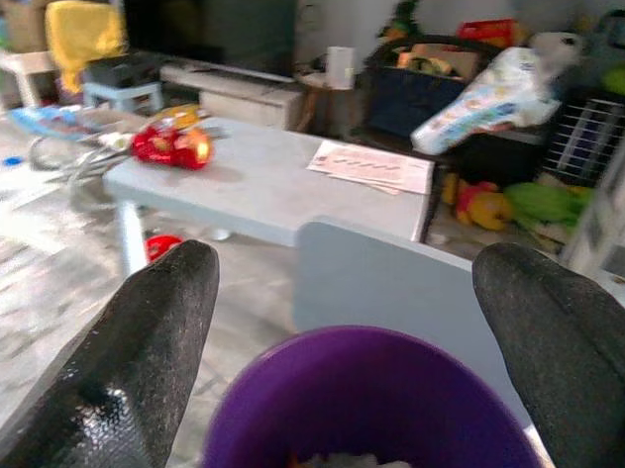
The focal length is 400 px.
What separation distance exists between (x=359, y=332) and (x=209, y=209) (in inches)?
21.25

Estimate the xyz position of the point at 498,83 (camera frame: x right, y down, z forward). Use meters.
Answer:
(0.589, -0.477, 1.266)

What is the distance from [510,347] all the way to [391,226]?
2.642 feet

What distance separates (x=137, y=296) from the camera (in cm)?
7.0

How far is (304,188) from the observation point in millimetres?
977

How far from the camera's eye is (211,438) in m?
0.34

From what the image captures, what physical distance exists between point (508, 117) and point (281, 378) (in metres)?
1.18

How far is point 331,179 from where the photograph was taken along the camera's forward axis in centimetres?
102.8

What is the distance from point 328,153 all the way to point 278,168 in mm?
183

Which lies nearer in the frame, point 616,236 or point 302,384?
point 302,384

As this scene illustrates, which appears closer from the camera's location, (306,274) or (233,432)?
(233,432)

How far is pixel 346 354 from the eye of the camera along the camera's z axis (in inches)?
17.96

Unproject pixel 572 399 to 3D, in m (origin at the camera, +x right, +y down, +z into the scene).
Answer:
(0.044, 0.028, 0.068)

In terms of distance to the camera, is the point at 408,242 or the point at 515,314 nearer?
the point at 515,314

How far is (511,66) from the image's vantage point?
1.27m

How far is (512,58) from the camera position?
1.28m

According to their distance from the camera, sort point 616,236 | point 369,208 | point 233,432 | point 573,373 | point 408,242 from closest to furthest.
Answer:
point 573,373
point 233,432
point 408,242
point 369,208
point 616,236

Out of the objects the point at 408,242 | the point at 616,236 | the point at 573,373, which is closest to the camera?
the point at 573,373

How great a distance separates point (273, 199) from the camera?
0.93m

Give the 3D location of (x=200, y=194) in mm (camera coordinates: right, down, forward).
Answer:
(-256, -90, 918)

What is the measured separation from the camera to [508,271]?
87 mm

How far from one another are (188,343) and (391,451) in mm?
530

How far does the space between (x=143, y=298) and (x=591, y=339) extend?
0.07 meters
